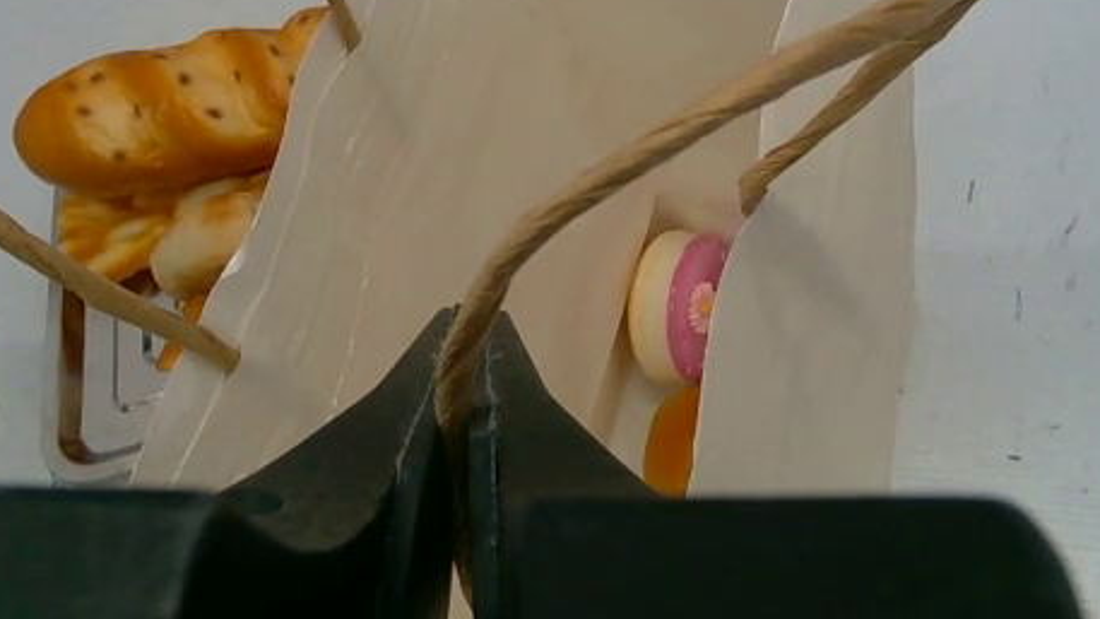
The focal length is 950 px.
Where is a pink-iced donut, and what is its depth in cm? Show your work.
Position in the image: (672, 292)
Endpoints: (655, 382), (687, 231)
Span in pixels = √((687 − 655)² + (382 − 231)²) = 154 px
Actual span ≈ 6.8 cm
Distance = focal length × actual span / span in pixels = 950 × 6.8 / 154 = 41.9 cm
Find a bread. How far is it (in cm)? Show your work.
Position in the image: (186, 116)
Endpoints: (164, 49), (194, 183)
Span in pixels = √((194 − 164)² + (183 − 49)²) = 137 px
Actual span ≈ 7.6 cm
Distance = focal length × actual span / span in pixels = 950 × 7.6 / 137 = 52.7 cm
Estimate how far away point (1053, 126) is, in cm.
45.1
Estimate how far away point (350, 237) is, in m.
0.21
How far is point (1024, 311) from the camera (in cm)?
42.0
